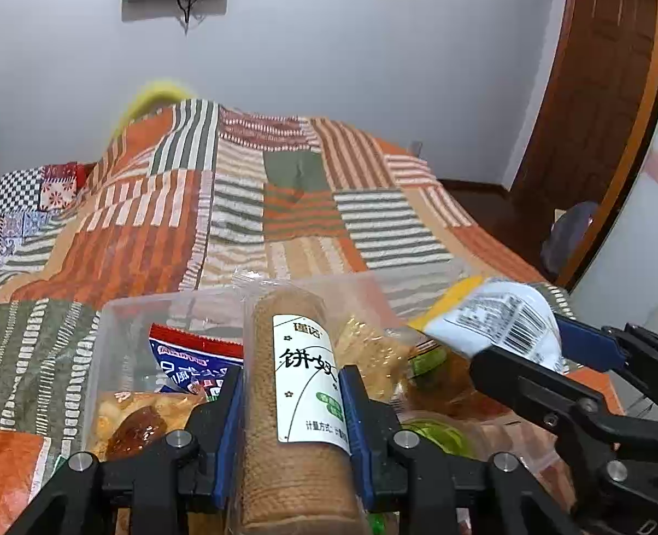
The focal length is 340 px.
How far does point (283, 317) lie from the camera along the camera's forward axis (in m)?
0.127

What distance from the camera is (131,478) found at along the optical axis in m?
0.057

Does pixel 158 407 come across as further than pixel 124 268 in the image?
No

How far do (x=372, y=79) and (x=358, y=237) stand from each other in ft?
4.161

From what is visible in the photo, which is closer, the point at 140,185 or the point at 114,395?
the point at 114,395

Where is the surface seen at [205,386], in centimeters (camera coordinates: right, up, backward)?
(-7.0, -6.7, -17.3)

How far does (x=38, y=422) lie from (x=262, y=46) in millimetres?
1426

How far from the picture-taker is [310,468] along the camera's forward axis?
0.240ft

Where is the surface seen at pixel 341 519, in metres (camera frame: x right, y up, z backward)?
(0.005, -0.060, -0.064)

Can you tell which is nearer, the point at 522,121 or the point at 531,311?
the point at 531,311

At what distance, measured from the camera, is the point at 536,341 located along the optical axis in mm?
108

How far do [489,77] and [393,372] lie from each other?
1994 mm

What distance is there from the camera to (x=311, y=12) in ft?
3.607

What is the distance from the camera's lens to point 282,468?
73 mm

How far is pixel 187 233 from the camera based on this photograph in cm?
39.2

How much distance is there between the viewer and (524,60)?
1487mm

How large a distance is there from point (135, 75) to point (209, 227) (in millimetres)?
1128

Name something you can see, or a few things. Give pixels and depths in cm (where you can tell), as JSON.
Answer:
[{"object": "bag", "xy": [497, 320], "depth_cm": 11.7}, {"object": "wooden door", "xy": [606, 101]}, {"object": "striped patchwork quilt", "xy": [283, 210], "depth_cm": 49.4}, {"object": "clear plastic box", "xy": [114, 320]}]
